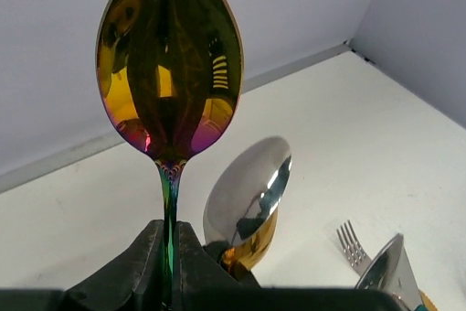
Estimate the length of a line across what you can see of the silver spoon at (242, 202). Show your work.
True span ≈ 3.6 cm
Opposite edges: (210, 194), (276, 212)
Span in pixels = √((276 - 210)² + (212 - 194)²) = 68 px
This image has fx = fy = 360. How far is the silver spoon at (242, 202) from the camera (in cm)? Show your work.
Distance from the camera = focal length · true span / span in pixels = 360 · 3.6 / 68 = 19.1 cm
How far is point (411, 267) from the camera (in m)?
0.360
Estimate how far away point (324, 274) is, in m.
0.347
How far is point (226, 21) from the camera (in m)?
0.103
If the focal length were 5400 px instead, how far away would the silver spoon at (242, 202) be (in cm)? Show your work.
Distance from the camera = focal length · true span / span in pixels = 5400 · 3.6 / 68 = 285.9 cm
